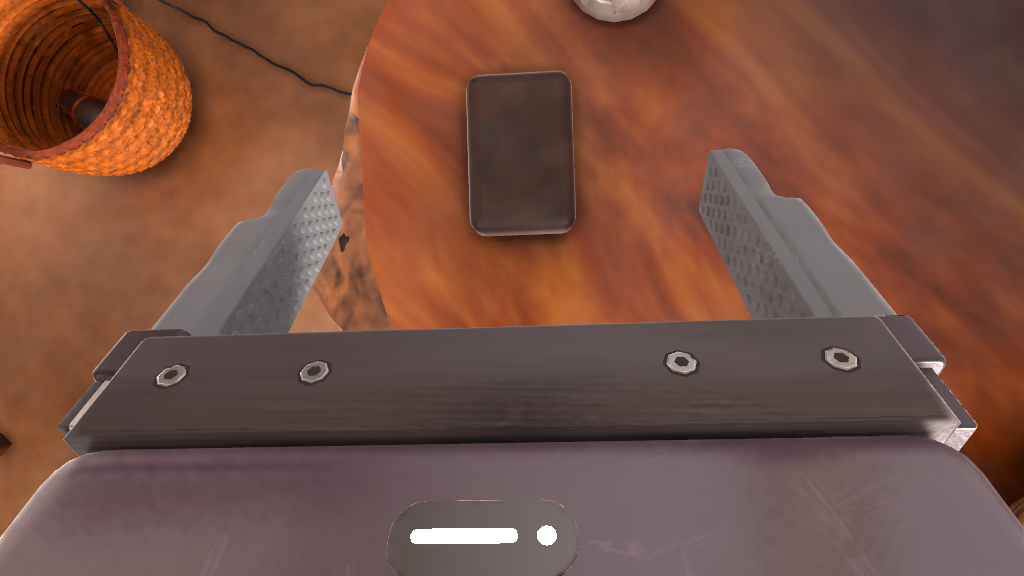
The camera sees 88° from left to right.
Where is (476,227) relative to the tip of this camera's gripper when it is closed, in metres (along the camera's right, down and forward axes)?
(-0.021, -0.004, 0.136)

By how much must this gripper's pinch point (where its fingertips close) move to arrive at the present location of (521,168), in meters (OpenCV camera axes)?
(0.004, -0.036, 0.132)

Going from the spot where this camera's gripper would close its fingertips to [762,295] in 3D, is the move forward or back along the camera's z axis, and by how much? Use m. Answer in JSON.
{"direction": "back", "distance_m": 0.043}

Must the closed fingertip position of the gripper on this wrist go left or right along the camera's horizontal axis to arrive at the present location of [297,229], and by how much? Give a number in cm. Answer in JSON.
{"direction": "left", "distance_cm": 5.6}

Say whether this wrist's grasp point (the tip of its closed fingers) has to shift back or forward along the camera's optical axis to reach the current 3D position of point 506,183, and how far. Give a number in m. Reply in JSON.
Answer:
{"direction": "forward", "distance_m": 0.132}

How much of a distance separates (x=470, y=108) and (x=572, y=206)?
0.260ft

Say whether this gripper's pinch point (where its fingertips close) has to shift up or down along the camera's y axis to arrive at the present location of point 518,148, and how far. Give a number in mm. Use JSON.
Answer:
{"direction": "up", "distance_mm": 47}

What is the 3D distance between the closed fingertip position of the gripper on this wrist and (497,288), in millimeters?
165

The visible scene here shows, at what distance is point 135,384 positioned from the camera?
75 millimetres

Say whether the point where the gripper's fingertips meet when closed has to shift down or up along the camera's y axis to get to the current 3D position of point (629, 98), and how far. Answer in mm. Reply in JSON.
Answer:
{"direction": "up", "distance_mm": 84}

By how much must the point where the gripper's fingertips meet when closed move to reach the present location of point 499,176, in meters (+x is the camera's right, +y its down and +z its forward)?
(-0.008, -0.032, 0.133)

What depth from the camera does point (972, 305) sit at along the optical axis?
0.307 metres

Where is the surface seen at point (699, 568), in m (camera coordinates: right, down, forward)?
(0.018, 0.026, 0.050)

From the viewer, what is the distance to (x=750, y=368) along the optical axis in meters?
0.070

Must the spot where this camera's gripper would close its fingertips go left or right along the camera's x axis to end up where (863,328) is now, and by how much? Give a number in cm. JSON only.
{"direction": "right", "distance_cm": 4.8}

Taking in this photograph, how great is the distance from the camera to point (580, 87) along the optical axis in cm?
32.2

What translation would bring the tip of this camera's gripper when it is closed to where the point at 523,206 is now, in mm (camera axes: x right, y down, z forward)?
(5, -15, 132)

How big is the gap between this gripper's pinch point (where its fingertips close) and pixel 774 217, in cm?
7.2

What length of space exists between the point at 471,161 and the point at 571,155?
56mm

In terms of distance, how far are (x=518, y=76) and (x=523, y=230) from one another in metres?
0.085
